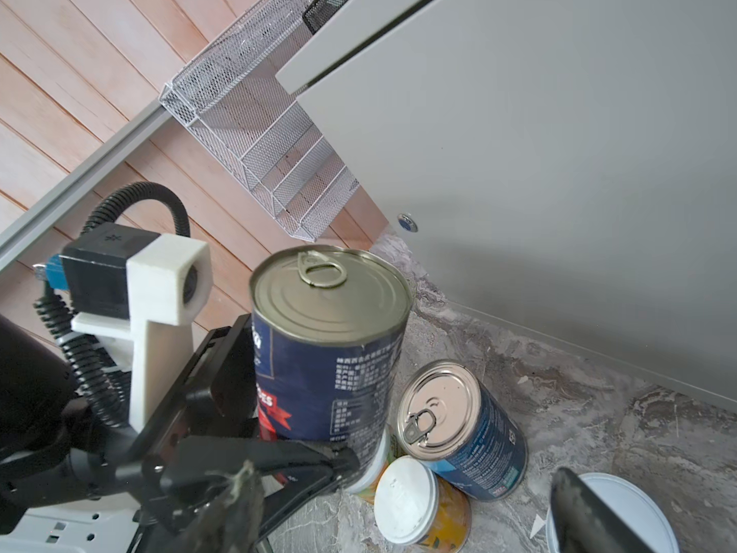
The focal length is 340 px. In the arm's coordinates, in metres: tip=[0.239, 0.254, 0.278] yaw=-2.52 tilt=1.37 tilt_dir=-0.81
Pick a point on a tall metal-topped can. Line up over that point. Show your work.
Tall metal-topped can: pixel (332, 299)
Where the gripper would land: below the picture
Error right in the picture ≈ -0.023 m
Error up in the picture ≈ 0.071 m
Picture right, in the arm's axes = (cos(yaw), sin(yaw)) = (cos(-2.52), sin(-2.52)) = (-0.813, -0.582)
Picture up, in the arm's axes = (-sin(yaw), cos(yaw)) = (0.582, -0.813)
Move = error right * picture right + error up * picture up = -0.023 * (-0.813, -0.582) + 0.071 * (0.582, -0.813) = (0.060, -0.044) m
Target = tip + move = (0.239, 0.254) + (0.060, -0.044) = (0.299, 0.210) m
Length of the move = sqrt(0.060^2 + (-0.044)^2) = 0.074 m
Lined up before the move (within 0.02 m)? 0.074 >= 0.02, so no
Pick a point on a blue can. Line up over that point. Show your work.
Blue can: pixel (458, 431)
Where the gripper would land: below the picture
Error right in the picture ≈ -0.050 m
Error up in the picture ≈ 0.099 m
Picture right, in the arm's axes = (cos(yaw), sin(yaw)) = (cos(-2.52), sin(-2.52)) = (-0.813, -0.582)
Picture up, in the arm's axes = (-sin(yaw), cos(yaw)) = (0.582, -0.813)
Move = error right * picture right + error up * picture up = -0.050 * (-0.813, -0.582) + 0.099 * (0.582, -0.813) = (0.098, -0.051) m
Target = tip + move = (0.239, 0.254) + (0.098, -0.051) = (0.337, 0.203) m
Length of the move = sqrt(0.098^2 + (-0.051)^2) = 0.110 m
Lined up before the move (within 0.02 m)? 0.110 >= 0.02, so no
